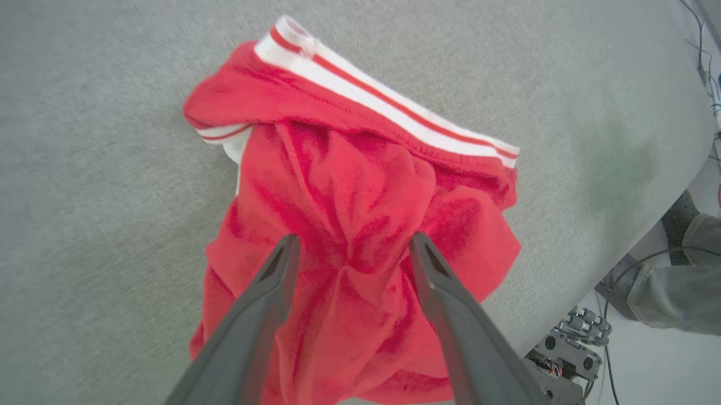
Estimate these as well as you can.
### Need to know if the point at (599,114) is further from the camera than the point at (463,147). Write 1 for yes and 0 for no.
1

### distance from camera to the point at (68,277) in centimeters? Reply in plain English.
Measured from the camera, the point at (68,277) is 15 cm away.

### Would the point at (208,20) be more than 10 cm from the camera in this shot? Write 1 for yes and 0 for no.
1

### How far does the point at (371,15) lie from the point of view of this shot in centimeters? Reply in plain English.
The point at (371,15) appears at a camera distance of 21 cm.

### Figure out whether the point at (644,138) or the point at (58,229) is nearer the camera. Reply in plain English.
Out of the point at (58,229) and the point at (644,138), closest to the camera is the point at (58,229).

